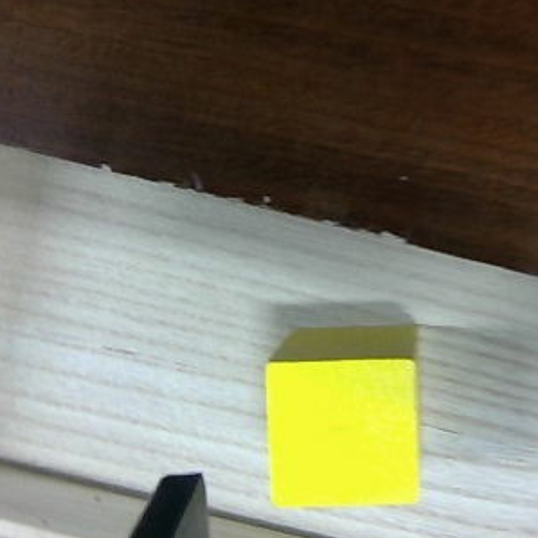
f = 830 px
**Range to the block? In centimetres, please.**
about 27.2cm

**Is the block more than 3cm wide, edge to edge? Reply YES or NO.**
YES

